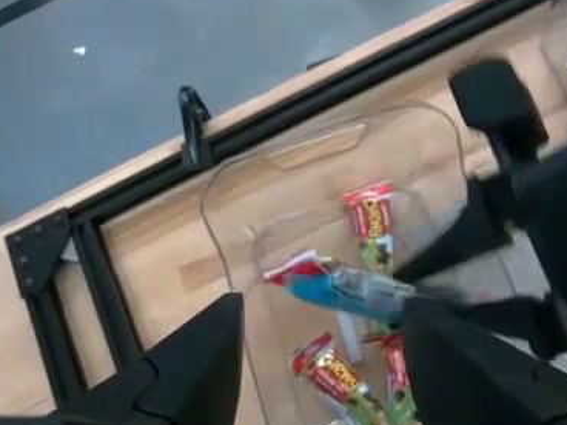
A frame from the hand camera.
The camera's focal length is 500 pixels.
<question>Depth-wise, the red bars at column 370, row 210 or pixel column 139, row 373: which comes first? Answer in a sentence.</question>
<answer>Of the red bars at column 370, row 210 and pixel column 139, row 373, the lower depth value goes to pixel column 139, row 373.</answer>
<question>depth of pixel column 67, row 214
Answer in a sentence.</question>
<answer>The camera sees pixel column 67, row 214 at a depth of 42.8 cm.</answer>
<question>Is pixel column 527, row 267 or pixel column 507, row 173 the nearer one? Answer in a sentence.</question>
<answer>Of the two, pixel column 527, row 267 and pixel column 507, row 173, the one nearest the camera is pixel column 507, row 173.</answer>
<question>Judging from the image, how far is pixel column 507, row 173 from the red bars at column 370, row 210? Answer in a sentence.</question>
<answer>The direct distance between pixel column 507, row 173 and the red bars at column 370, row 210 works out to 17.0 cm.</answer>
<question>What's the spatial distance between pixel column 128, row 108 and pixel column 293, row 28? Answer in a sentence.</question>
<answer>The distance of pixel column 128, row 108 from pixel column 293, row 28 is about 54.0 cm.</answer>
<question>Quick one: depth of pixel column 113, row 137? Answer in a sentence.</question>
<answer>Pixel column 113, row 137 appears at a camera distance of 146.4 cm.</answer>
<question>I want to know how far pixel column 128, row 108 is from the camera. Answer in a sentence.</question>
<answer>Judging by eye, pixel column 128, row 108 is 148.7 cm from the camera.</answer>
